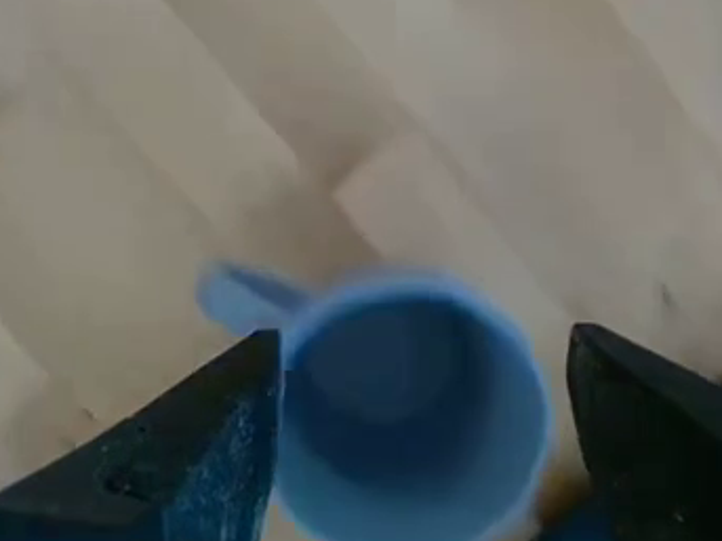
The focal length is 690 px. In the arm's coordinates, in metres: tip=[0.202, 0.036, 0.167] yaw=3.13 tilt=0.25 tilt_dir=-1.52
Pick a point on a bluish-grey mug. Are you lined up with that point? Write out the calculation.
Bluish-grey mug: pixel (415, 398)
Going straight down, the gripper lands at: (401, 275)
Error right in the picture ≈ 0.011 m
Error up in the picture ≈ -0.065 m
Picture right, in the arm's axes = (cos(yaw), sin(yaw)) = (cos(3.13), sin(3.13)) = (-1.000, 0.012)
Picture up, in the arm's axes = (-sin(yaw), cos(yaw)) = (-0.012, -1.000)
Move = error right × picture right + error up × picture up = 0.011 × (-1.000, 0.012) + (-0.065) × (-0.012, -1.000) = (-0.010, 0.065) m
New position = tip + move = (0.202, 0.036) + (-0.010, 0.065) = (0.192, 0.101) m
Distance to move = √((-0.010)² + 0.065²) = 0.066 m
Lined up (within 0.02 m)? 0.066 ≥ 0.02, so no
